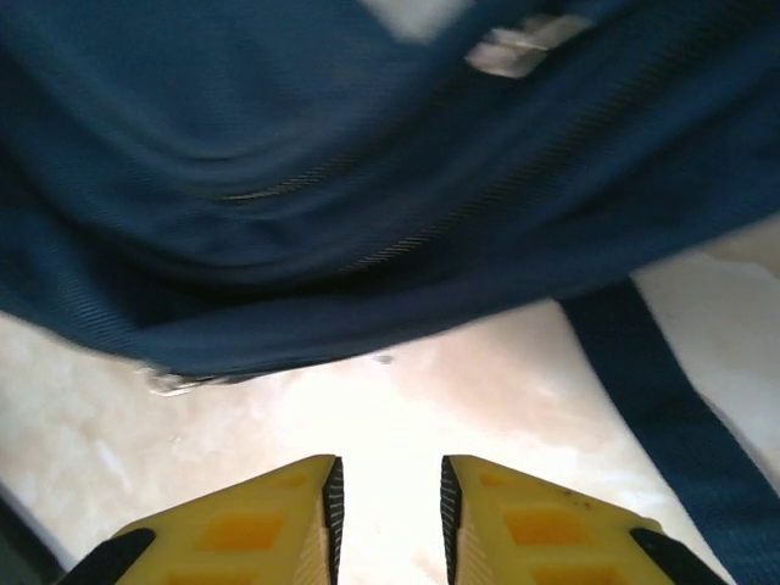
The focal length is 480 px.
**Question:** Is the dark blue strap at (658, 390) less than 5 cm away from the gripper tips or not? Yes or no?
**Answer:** no

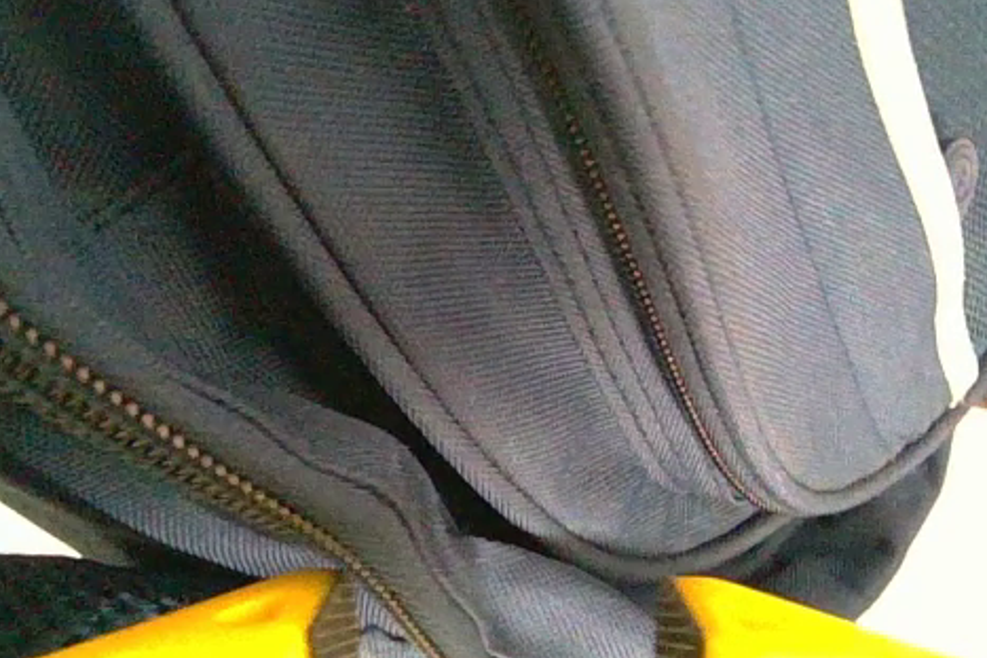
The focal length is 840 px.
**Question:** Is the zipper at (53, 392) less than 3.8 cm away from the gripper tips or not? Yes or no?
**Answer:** no

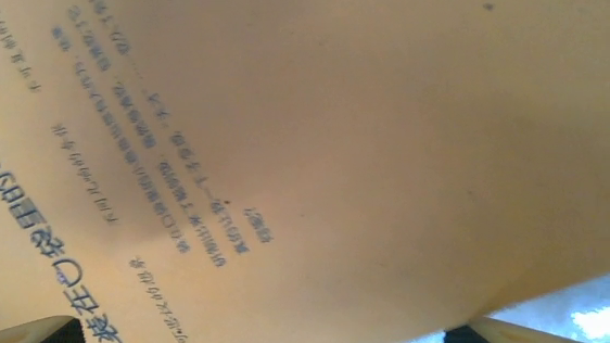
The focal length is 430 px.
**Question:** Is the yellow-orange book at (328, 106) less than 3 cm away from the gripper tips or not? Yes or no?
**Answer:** no

